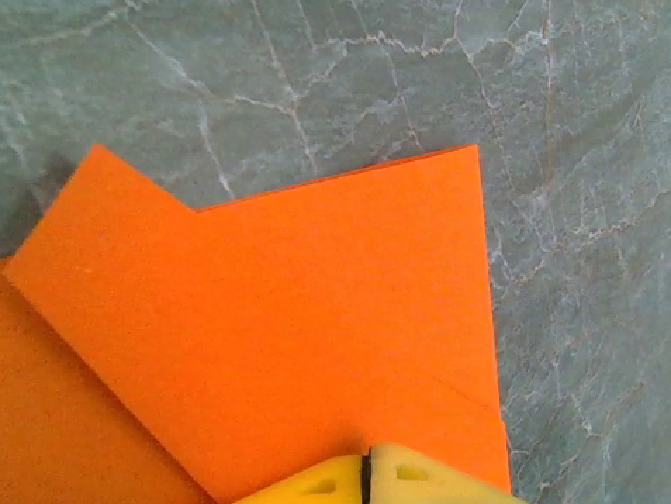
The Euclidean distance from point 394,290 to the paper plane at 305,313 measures 19 millimeters.
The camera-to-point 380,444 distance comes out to 90 millimeters.
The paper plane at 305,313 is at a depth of 80 millimeters.
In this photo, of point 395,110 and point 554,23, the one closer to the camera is point 395,110.
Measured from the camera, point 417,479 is 79 millimeters away.
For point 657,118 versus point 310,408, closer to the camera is point 310,408.
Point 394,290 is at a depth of 92 millimeters.
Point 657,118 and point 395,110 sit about 115 millimeters from each other.
